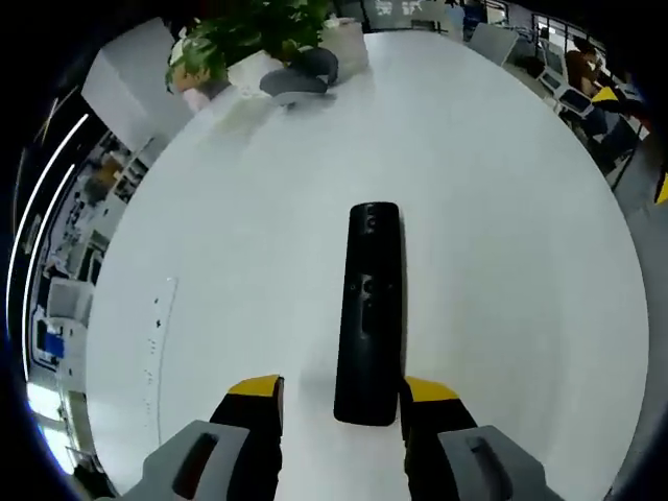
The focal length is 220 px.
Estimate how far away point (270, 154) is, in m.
0.255
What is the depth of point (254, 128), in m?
0.312
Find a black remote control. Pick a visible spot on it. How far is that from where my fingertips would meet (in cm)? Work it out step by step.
Where the fingertips would meet: pixel (341, 352), depth: about 12.4 cm
Black remote control: pixel (370, 339), depth: about 12.8 cm
Forward = object depth - fingertip depth = 12.8 - 12.4 = 0.4 cm
Right of the fingertips: about 1.7 cm
Down from the fingertips: about -0.7 cm
Straight-line distance = sqrt(forward^2 + right^2 + down^2) = sqrt(0.4^2 + 1.7^2 + (-0.7)^2) = 1.9 cm
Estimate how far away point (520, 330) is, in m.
0.117
